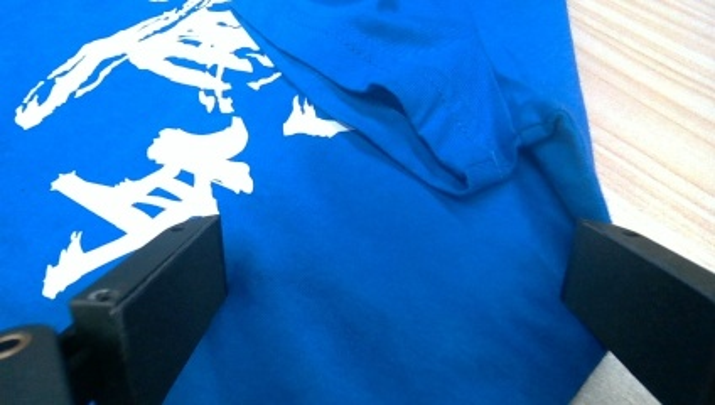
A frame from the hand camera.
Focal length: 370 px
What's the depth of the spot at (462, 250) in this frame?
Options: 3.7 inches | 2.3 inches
3.7 inches

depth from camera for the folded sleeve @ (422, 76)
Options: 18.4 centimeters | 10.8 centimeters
10.8 centimeters

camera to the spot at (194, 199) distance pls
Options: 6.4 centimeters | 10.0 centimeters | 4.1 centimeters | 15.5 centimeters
10.0 centimeters

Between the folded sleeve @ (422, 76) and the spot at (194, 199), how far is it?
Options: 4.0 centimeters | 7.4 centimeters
7.4 centimeters

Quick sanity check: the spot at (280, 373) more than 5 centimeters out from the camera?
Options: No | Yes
Yes

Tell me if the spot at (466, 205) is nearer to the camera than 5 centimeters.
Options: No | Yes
No

